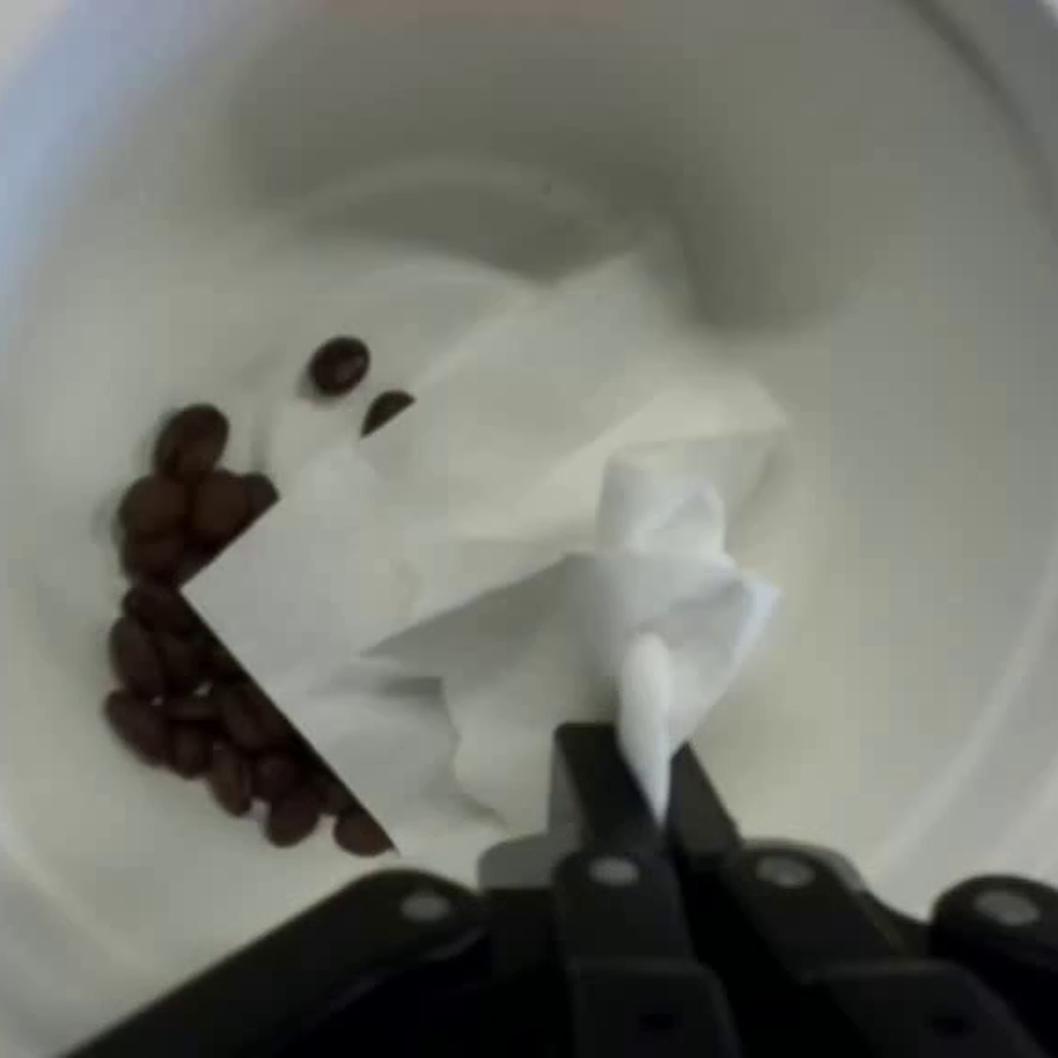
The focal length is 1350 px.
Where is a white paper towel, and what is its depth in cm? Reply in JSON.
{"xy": [485, 590], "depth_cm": 17.0}
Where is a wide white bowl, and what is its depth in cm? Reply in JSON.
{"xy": [160, 190], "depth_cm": 17.3}
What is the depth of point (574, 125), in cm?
18.0
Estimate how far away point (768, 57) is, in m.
0.177
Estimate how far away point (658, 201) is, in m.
0.184
